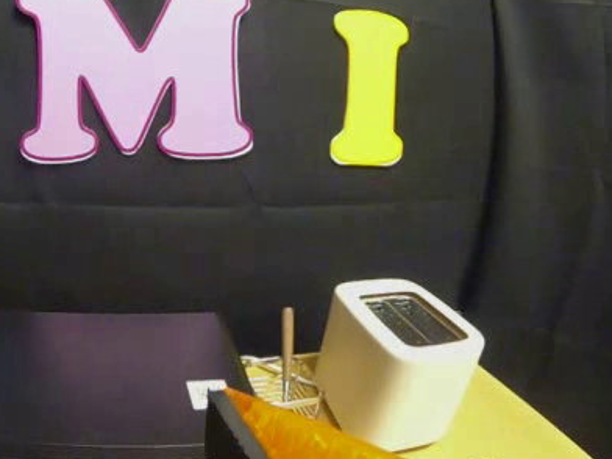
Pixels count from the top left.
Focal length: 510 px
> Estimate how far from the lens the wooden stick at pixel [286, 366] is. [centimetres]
around 59.9 cm
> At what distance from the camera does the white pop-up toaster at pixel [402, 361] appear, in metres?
around 0.499 m
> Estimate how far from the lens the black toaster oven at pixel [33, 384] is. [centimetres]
around 31.2 cm
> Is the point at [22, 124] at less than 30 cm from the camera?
no
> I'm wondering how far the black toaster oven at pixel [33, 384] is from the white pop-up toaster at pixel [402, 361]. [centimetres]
around 34.3 cm
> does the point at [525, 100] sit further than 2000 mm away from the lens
no
